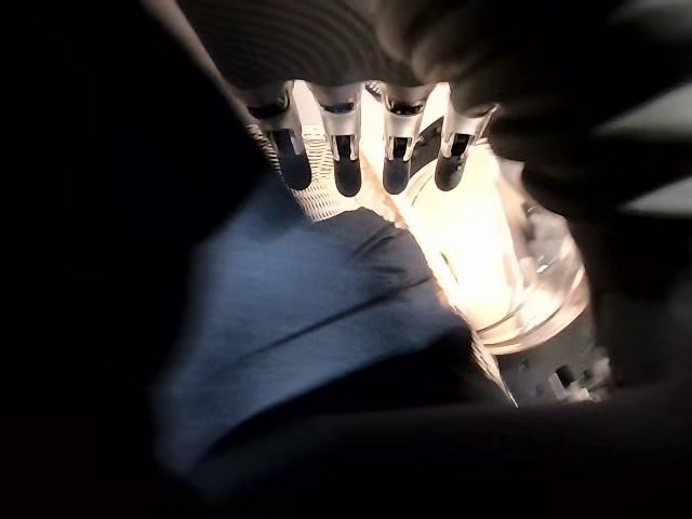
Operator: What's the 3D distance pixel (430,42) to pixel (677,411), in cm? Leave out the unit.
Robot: 8.3
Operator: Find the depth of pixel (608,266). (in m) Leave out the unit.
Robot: 0.087
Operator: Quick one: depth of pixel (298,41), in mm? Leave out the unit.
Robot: 69
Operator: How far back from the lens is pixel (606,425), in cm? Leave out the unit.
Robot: 6.5
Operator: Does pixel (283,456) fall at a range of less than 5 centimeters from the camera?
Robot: no
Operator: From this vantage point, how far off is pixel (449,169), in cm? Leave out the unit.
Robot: 17.1
